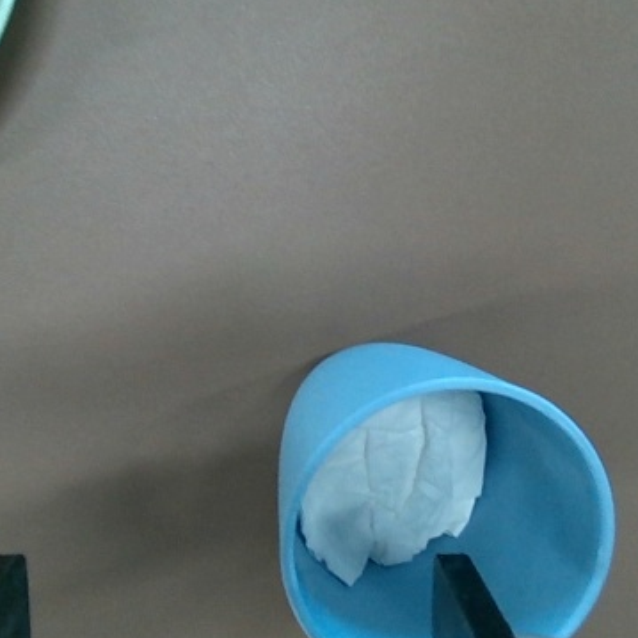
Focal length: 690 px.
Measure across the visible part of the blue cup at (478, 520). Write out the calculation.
Physical span ≈ 7.9 cm
Edge pixels: (279, 520), (614, 520)
Apparent span = 614 - 279 = 335 px
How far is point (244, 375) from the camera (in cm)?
25.5
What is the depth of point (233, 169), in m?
0.245
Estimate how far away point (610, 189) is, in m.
0.254
